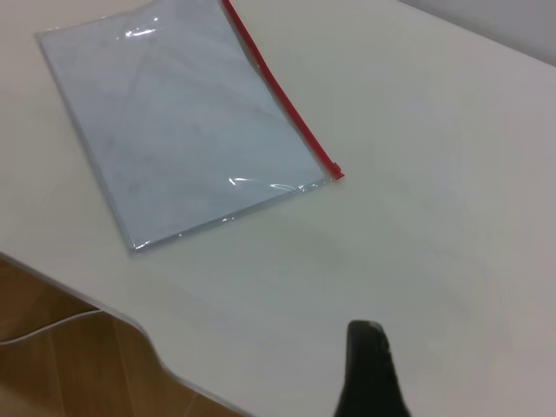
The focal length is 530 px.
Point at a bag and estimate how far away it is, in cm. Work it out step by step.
Location: (183, 130)
Edge pixels: (85, 151), (270, 71)
Span in the image = sqrt((270 - 85)^2 + (151 - 71)^2) = 202 px
Real span ≈ 23.6 cm
Depth = focal length * real span / span in the image = 530 * 23.6 / 202 = 61.9 cm
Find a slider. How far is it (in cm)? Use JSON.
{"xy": [334, 169], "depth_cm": 58.0}
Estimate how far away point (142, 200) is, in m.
0.529
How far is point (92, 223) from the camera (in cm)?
51.0
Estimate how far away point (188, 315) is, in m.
0.476
